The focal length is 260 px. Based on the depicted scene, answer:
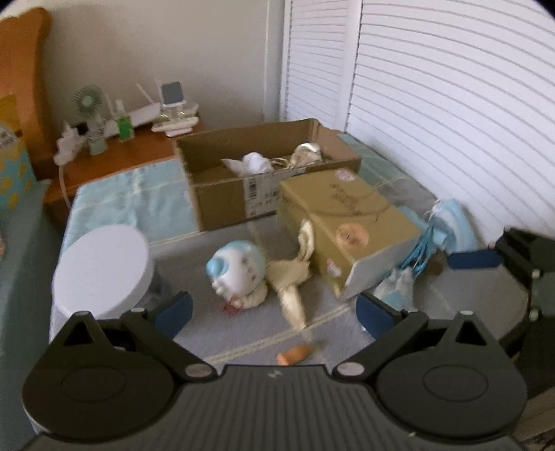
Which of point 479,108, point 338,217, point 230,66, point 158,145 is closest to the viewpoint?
point 338,217

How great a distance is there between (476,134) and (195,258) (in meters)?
0.423

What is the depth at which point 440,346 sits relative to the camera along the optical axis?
6.2cm

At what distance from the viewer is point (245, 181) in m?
0.270

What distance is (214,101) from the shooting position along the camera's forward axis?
878 mm

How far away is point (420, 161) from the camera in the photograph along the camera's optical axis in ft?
1.319

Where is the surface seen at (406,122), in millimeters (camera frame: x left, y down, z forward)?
(-245, -203, 403)

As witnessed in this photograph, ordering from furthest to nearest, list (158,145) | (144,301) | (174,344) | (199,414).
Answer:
(158,145), (144,301), (174,344), (199,414)

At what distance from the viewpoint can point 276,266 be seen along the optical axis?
0.776 feet

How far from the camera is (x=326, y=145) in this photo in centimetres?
38.6

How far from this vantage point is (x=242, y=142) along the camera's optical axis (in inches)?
14.81

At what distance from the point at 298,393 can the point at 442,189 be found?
443 millimetres

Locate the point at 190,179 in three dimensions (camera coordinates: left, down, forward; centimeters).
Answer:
(8.6, -5.4, 25.3)

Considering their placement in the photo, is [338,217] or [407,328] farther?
[338,217]

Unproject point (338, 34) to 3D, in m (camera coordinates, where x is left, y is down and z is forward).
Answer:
(-0.165, -0.511, 0.505)

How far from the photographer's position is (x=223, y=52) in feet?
2.486

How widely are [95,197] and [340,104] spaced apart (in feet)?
1.836

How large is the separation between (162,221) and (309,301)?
20.9 cm

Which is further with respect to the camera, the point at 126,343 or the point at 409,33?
the point at 409,33

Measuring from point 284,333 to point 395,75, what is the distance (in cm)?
47.4

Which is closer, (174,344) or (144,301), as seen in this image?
(174,344)

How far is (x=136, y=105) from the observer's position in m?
0.752

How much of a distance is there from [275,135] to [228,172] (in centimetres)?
9.7
